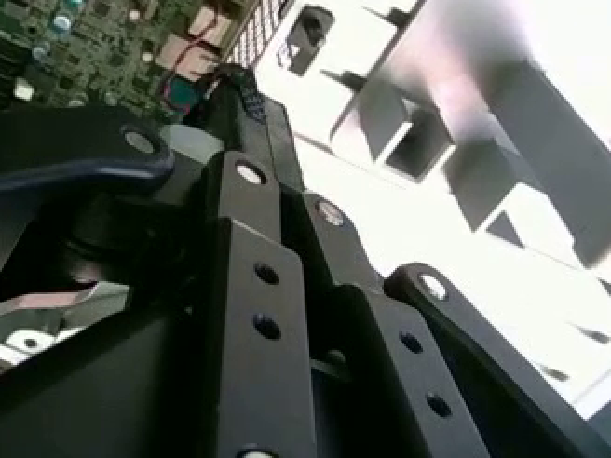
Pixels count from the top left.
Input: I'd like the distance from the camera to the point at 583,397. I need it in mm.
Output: 555 mm.
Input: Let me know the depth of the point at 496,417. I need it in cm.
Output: 11.0 cm.
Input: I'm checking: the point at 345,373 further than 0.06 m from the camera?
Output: Yes.
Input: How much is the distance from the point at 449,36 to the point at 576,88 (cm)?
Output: 7.6 cm.
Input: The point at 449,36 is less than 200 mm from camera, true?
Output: No.
